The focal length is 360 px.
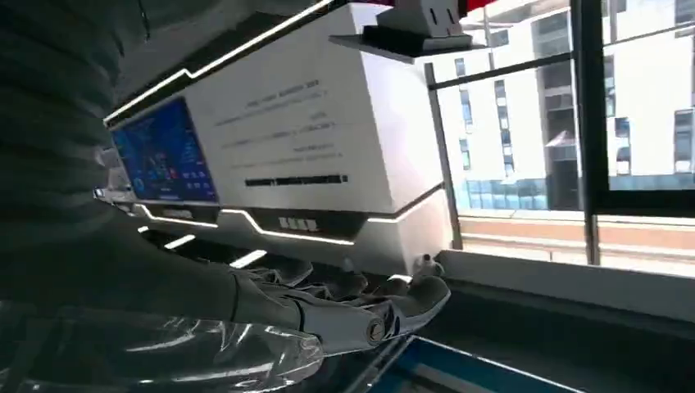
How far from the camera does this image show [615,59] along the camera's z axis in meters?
2.594

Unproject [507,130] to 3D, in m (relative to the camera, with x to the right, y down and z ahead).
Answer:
(1.530, -0.659, 3.388)

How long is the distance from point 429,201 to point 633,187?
1.614 meters

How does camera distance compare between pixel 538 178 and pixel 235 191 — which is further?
pixel 235 191

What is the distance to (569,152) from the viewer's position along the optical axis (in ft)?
10.153

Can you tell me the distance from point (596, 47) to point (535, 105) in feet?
2.168

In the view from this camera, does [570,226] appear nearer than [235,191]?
Yes

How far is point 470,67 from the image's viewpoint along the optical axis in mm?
3454

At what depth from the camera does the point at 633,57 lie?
253.6cm

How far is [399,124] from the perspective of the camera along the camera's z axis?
316.2cm

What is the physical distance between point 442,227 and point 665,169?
181.1 centimetres

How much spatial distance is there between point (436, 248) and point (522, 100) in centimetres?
161.0

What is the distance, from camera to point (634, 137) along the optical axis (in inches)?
103.98

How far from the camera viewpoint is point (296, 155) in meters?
3.498

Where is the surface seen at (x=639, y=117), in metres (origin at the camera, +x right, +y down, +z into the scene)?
(2.155, -0.605, 2.594)

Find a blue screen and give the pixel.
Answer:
[169,155]

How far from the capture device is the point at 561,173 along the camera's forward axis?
317.3 centimetres
